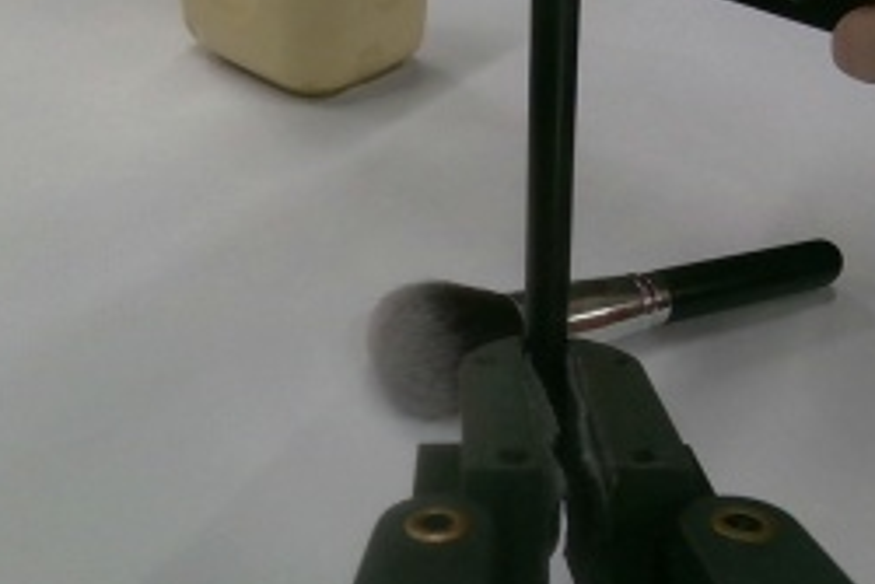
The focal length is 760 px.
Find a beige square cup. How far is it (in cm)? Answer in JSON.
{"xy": [306, 5], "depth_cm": 27.3}
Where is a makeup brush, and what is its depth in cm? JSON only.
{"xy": [439, 316], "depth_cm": 18.2}
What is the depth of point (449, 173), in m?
0.28
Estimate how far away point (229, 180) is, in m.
0.26
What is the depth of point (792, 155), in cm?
33.4
